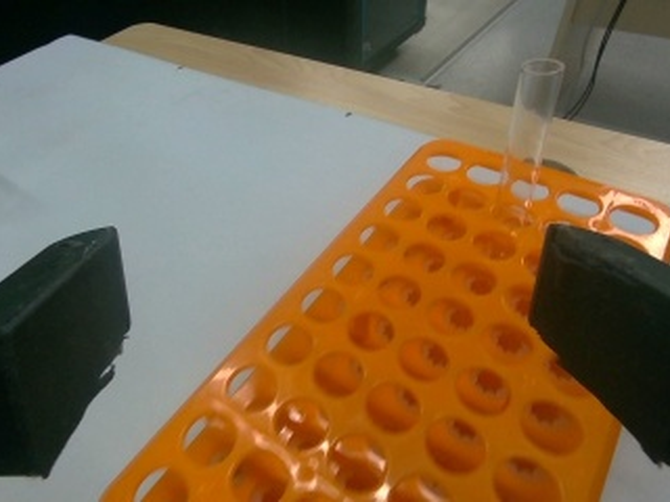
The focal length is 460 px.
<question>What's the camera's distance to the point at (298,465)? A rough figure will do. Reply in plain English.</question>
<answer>14 cm.</answer>
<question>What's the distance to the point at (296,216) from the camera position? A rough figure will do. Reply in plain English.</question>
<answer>Close to 29 cm.</answer>
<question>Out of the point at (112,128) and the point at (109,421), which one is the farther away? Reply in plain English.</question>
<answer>I'd go with the point at (112,128).</answer>
